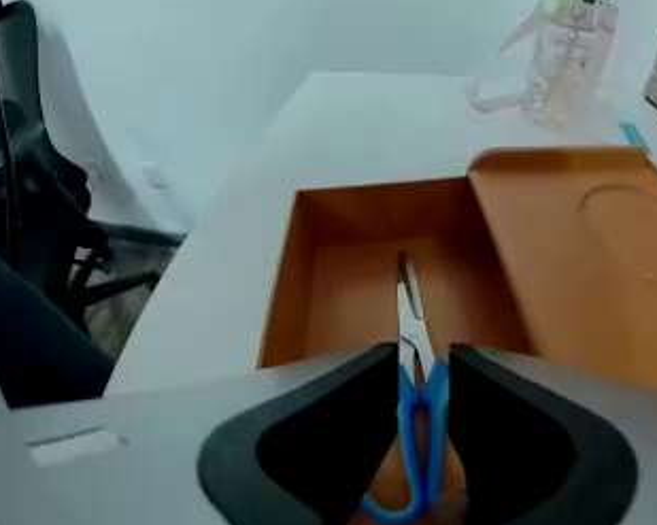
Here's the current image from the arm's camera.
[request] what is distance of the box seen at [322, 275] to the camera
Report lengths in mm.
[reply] 227 mm
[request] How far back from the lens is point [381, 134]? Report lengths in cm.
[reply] 34 cm
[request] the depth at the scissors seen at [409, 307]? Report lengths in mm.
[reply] 196 mm
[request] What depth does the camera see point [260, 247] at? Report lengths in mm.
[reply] 256 mm
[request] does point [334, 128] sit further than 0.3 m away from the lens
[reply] yes
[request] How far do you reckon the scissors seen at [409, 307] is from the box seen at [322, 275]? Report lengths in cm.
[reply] 6 cm
